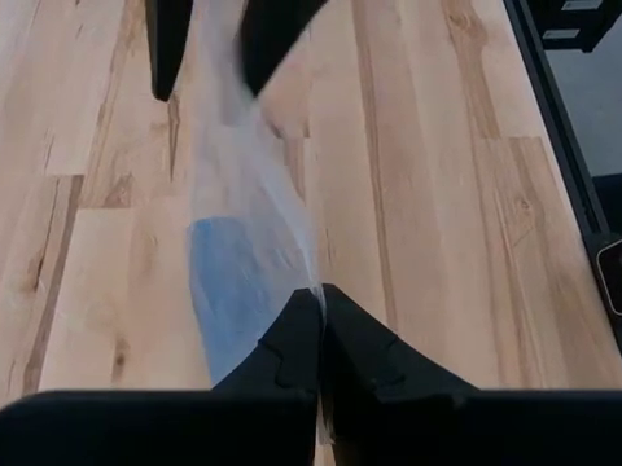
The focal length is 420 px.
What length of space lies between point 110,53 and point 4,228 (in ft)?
0.609

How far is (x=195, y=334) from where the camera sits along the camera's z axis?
0.267 meters

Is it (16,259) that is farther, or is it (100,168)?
(100,168)

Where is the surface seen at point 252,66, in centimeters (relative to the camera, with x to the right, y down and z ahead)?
(-1.9, -5.3, 13.3)

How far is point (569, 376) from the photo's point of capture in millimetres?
265

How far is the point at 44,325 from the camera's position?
0.265 m

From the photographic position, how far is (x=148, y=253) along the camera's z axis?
0.952 ft

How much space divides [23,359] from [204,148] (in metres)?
0.195

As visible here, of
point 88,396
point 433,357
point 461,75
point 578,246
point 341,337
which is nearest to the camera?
point 88,396

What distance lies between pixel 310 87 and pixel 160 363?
0.818ft

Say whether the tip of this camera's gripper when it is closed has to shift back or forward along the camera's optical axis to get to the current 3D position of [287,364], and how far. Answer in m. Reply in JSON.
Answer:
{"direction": "back", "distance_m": 0.045}

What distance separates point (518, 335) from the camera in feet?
0.899

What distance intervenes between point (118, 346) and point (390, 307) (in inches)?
7.05

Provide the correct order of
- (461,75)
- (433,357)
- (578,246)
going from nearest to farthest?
(433,357) < (578,246) < (461,75)

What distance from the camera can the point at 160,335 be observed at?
0.266 m

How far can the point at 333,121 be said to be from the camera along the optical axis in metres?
0.345

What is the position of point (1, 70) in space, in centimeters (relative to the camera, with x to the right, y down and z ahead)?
(-28.4, -15.0, 36.2)

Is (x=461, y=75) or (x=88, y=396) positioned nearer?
(x=88, y=396)

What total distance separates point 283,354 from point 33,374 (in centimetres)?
26.1

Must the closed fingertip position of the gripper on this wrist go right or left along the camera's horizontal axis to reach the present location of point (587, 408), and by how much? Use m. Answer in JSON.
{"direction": "right", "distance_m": 0.022}

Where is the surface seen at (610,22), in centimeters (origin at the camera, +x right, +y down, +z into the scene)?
(39.4, -27.8, 58.7)

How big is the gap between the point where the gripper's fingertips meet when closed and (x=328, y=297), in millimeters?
13

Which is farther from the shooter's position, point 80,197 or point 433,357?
point 80,197

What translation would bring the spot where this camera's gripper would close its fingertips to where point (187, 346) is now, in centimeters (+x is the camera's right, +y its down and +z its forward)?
(-8.1, 5.3, 15.4)

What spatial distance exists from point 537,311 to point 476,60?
0.223 m

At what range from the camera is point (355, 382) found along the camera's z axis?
6.8 centimetres

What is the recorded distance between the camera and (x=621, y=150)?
4.248 ft
